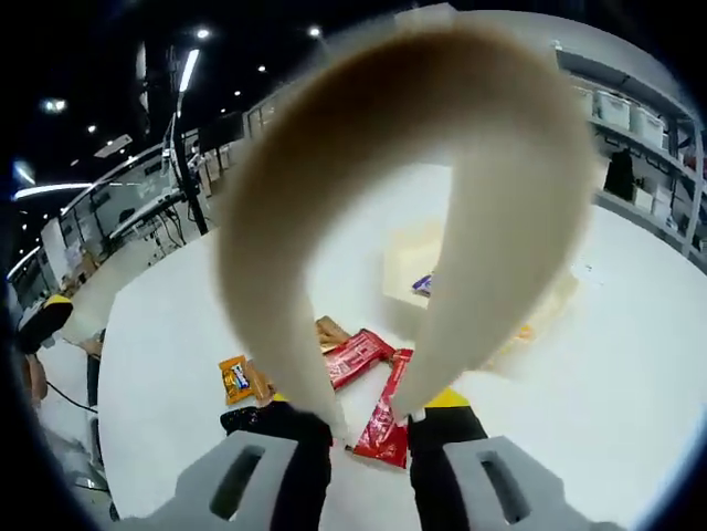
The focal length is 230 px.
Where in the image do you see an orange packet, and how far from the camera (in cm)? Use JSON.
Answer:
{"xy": [234, 376], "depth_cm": 15.0}

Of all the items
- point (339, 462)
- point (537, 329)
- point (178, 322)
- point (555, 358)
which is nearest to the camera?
point (339, 462)

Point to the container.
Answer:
(411,271)

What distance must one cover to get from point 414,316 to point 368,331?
51mm

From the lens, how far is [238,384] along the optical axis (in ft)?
0.473

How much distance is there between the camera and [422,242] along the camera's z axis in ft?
0.965

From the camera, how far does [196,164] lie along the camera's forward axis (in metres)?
2.912

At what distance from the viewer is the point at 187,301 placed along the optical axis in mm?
261

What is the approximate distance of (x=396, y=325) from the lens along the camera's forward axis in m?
0.206

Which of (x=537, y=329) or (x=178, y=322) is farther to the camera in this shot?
(x=178, y=322)

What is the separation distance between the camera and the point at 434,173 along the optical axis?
766mm

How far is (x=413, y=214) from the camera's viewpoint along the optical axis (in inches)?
16.85

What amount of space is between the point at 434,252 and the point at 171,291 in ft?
1.357

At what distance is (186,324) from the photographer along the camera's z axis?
22.3cm

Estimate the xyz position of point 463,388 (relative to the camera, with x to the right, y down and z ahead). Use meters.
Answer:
(0.072, 0.083, 0.147)

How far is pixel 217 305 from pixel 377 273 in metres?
0.208

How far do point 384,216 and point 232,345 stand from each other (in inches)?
13.35

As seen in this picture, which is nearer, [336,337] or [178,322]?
[336,337]

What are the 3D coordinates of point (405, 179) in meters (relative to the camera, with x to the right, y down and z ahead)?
(0.124, -0.301, 0.680)
